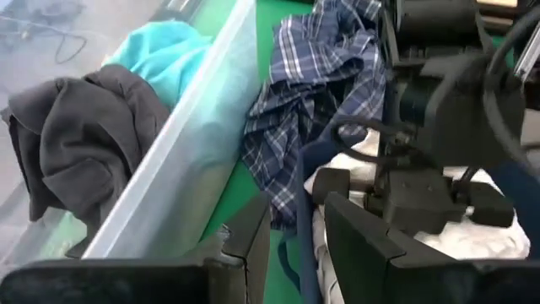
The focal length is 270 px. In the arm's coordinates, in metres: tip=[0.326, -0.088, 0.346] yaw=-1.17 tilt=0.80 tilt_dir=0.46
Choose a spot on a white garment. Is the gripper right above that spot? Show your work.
White garment: at (488, 241)
Where the gripper would land: (294, 265)
Error right in the picture: about 0.165 m
Error up in the picture: about 0.002 m
Picture right, in the arm's axes = (cos(yaw), sin(yaw)) = (cos(-1.17), sin(-1.17)) = (0.390, -0.921)
Picture up, in the arm's axes = (-sin(yaw), cos(yaw)) = (0.921, 0.390)
Move = error right * picture right + error up * picture up = 0.165 * (0.390, -0.921) + 0.002 * (0.921, 0.390) = (0.066, -0.151) m
Target = tip + move = (0.326, -0.088) + (0.066, -0.151) = (0.392, -0.239) m
Length of the move = sqrt(0.066^2 + (-0.151)^2) = 0.165 m
Lined up (within 0.02 m)? 0.165 >= 0.02, so no
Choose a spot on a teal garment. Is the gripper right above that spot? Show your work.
Teal garment: at (162, 51)
Where the gripper would land: (294, 265)
Error right in the picture: about -0.180 m
Error up in the picture: about 0.278 m
Picture right, in the arm's axes = (cos(yaw), sin(yaw)) = (cos(-1.17), sin(-1.17)) = (0.390, -0.921)
Picture up, in the arm's axes = (-sin(yaw), cos(yaw)) = (0.921, 0.390)
Move = error right * picture right + error up * picture up = -0.180 * (0.390, -0.921) + 0.278 * (0.921, 0.390) = (0.186, 0.274) m
Target = tip + move = (0.326, -0.088) + (0.186, 0.274) = (0.512, 0.186) m
Length of the move = sqrt(0.186^2 + 0.274^2) = 0.331 m
Lined up (within 0.02 m)? 0.331 >= 0.02, so no
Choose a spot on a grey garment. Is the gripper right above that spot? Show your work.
Grey garment: at (87, 122)
Where the gripper would land: (294, 265)
Error right in the picture: about -0.222 m
Error up in the picture: about 0.133 m
Picture right, in the arm's axes = (cos(yaw), sin(yaw)) = (cos(-1.17), sin(-1.17)) = (0.390, -0.921)
Picture up, in the arm's axes = (-sin(yaw), cos(yaw)) = (0.921, 0.390)
Move = error right * picture right + error up * picture up = -0.222 * (0.390, -0.921) + 0.133 * (0.921, 0.390) = (0.036, 0.256) m
Target = tip + move = (0.326, -0.088) + (0.036, 0.256) = (0.362, 0.168) m
Length of the move = sqrt(0.036^2 + 0.256^2) = 0.259 m
Lined up (within 0.02 m)? 0.259 >= 0.02, so no
